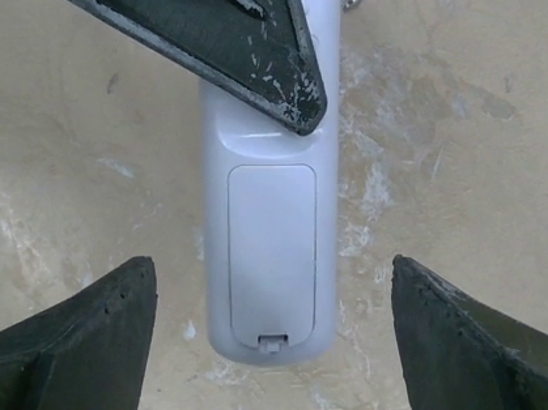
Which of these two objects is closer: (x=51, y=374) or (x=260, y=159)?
(x=51, y=374)

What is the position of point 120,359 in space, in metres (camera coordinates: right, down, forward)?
(-0.030, 0.031, 0.116)

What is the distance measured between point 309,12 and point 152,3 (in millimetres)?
46

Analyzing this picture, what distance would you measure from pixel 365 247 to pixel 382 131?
6.9cm

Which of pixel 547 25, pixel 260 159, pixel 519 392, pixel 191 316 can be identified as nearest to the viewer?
pixel 519 392

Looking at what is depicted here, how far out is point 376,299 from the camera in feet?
1.059

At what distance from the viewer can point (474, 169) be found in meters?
0.332

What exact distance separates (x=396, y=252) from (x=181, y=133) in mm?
142

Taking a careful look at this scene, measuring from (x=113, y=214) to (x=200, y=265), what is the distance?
5.8 centimetres

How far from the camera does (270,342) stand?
19.2 cm

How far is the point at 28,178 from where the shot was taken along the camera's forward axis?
0.326 metres

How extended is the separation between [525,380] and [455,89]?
0.957 ft

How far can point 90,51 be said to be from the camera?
33.4 centimetres

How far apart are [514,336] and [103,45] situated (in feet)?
0.997

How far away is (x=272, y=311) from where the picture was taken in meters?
0.188

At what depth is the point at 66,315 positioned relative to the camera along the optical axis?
0.100 m

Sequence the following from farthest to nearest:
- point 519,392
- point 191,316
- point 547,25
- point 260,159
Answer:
point 547,25 > point 191,316 > point 260,159 > point 519,392

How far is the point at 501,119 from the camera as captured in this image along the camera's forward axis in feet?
1.100

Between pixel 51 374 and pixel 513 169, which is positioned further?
pixel 513 169

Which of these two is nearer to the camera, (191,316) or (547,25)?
(191,316)

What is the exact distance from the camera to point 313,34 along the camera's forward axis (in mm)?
167

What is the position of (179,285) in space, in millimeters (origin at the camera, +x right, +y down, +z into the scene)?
(-52, 44, 321)

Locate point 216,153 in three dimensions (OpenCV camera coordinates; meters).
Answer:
(-0.018, -0.016, 0.176)
